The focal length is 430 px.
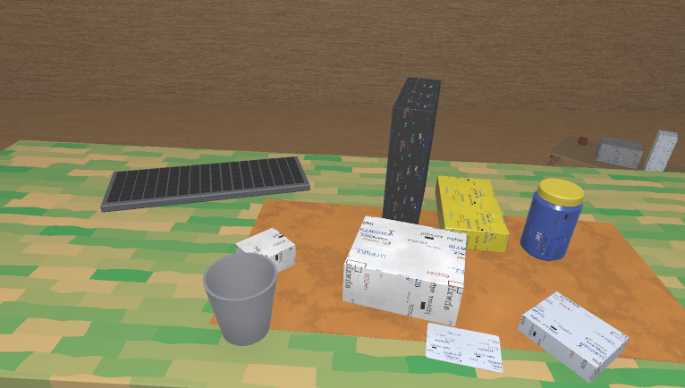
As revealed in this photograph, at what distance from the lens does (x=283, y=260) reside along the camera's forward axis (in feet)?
2.004

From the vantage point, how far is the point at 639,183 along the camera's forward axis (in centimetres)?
89.5

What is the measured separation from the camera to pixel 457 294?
512 millimetres

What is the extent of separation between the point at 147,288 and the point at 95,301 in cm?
6.1

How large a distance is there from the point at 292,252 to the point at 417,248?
176 millimetres

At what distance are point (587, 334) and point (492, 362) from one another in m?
0.116

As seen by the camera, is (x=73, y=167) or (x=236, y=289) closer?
(x=236, y=289)

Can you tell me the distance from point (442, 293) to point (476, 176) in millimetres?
439

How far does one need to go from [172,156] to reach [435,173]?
22.16 inches

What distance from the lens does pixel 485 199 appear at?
741 millimetres

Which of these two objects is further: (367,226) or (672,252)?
(672,252)

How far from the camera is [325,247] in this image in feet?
2.196

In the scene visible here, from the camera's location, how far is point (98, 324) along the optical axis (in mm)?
521

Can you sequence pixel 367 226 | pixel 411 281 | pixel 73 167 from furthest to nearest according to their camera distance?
pixel 73 167 → pixel 367 226 → pixel 411 281

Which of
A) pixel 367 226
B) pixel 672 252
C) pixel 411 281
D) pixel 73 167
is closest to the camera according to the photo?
pixel 411 281

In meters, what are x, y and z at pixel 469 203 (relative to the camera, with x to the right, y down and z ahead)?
(0.216, 0.016, 0.729)

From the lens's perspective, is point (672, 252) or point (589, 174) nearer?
point (672, 252)

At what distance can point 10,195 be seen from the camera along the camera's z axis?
0.769 metres

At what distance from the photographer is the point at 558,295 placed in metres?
0.554

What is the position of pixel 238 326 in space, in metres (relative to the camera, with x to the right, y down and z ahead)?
(-0.115, 0.147, 0.478)

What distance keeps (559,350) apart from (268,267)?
34.7 cm

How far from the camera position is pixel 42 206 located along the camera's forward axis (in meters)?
0.740

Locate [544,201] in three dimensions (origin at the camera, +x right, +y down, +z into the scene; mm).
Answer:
(292, 11, 623)
